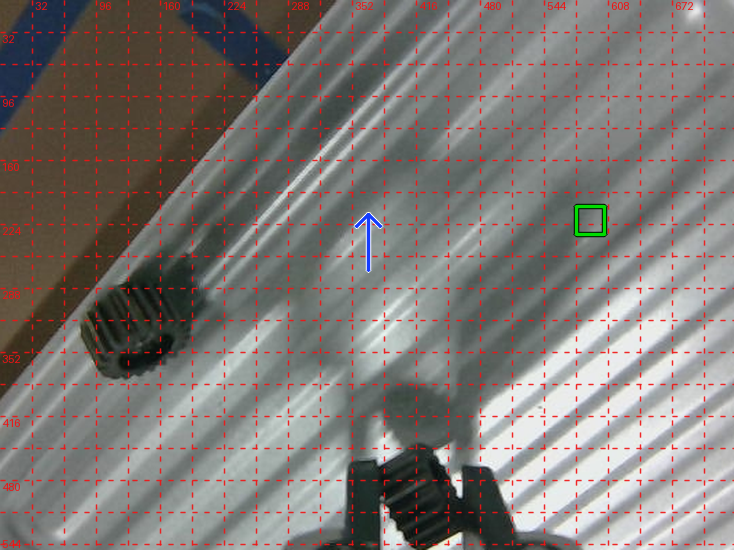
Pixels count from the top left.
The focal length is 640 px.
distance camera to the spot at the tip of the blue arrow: 5.6 in
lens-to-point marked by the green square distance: 5.5 in
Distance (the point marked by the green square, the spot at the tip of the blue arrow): 1.9 in
